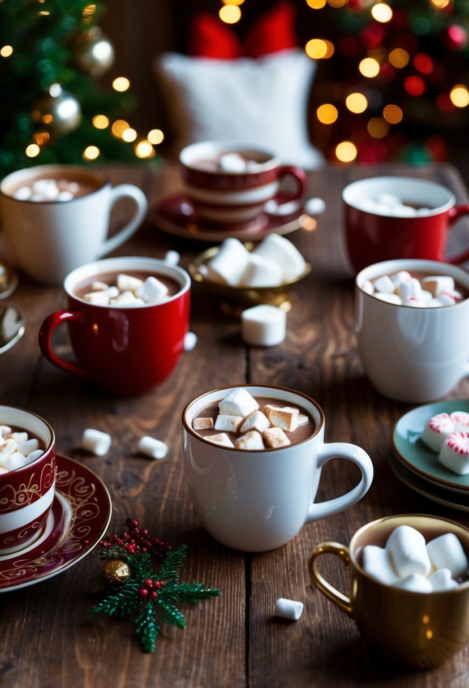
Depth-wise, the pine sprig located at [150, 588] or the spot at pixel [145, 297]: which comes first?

The pine sprig located at [150, 588]

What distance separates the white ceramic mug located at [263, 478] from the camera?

Approximately 28.2 inches

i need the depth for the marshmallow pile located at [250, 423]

Approximately 28.9 inches

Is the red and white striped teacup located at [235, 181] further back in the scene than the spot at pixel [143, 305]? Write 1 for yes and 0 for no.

1

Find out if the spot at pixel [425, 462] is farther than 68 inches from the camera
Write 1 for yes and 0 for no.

0

